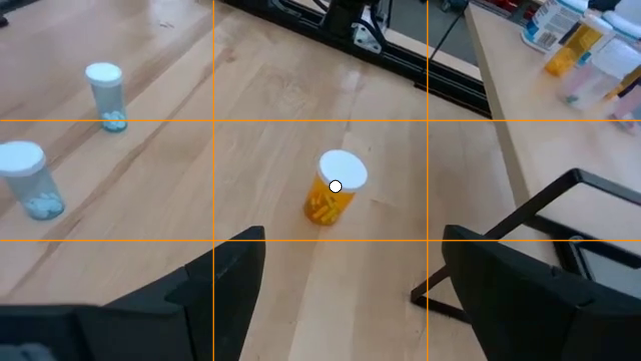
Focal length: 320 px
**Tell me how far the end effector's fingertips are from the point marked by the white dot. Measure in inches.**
6.5 inches

